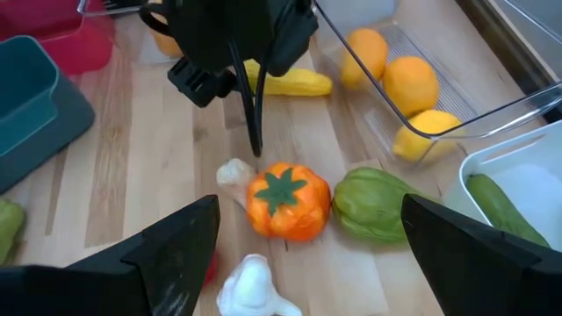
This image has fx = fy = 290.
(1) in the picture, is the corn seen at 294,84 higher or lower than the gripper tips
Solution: Higher
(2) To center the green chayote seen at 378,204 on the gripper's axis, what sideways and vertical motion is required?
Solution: Right 2.7 in, then down 2.5 in
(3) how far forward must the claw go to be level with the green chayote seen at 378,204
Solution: 4.7 in
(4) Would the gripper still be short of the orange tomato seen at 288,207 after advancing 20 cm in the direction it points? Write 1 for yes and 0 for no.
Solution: 0
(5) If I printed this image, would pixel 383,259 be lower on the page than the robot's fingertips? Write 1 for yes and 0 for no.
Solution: 1
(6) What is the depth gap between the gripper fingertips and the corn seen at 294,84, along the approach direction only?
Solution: 10.5 in
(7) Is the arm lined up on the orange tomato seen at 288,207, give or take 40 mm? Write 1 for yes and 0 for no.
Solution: 0
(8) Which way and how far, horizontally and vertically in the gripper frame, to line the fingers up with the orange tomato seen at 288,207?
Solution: Left 0.3 in, then down 2.7 in
